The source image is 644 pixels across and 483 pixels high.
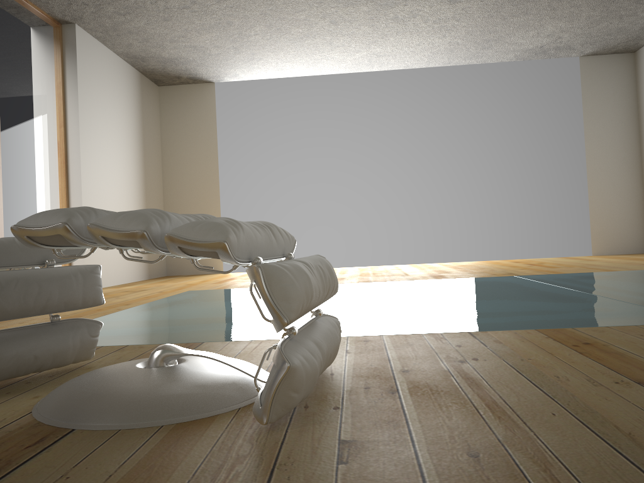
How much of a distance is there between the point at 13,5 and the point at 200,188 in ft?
10.2

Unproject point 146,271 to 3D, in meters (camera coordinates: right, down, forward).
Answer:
(-2.04, 0.54, 6.47)

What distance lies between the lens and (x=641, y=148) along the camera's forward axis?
675cm

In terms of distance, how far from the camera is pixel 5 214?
4.19 meters

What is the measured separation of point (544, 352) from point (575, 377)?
27cm

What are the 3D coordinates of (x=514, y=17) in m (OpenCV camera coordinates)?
(1.90, -2.04, 5.51)

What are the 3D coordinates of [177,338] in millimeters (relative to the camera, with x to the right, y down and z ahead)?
(-545, 427, 2104)

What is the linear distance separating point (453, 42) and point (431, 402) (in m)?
5.66

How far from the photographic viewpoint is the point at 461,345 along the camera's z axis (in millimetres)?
1689

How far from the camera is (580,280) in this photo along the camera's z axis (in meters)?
3.64

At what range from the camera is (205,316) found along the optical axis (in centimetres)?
274

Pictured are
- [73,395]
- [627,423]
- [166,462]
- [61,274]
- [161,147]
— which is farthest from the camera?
[161,147]

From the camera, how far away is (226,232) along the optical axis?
104 centimetres

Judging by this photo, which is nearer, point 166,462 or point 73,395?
point 166,462

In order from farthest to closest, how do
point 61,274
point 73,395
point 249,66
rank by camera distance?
point 249,66 > point 61,274 > point 73,395

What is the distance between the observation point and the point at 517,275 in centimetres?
427

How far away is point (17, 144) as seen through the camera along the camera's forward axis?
4.38m

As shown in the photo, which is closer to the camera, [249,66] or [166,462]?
[166,462]

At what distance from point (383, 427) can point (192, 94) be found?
266 inches

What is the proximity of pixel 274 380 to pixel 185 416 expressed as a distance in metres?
0.23

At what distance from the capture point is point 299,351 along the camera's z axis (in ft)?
3.55

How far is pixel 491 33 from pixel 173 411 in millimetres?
5768

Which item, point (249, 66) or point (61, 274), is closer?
point (61, 274)
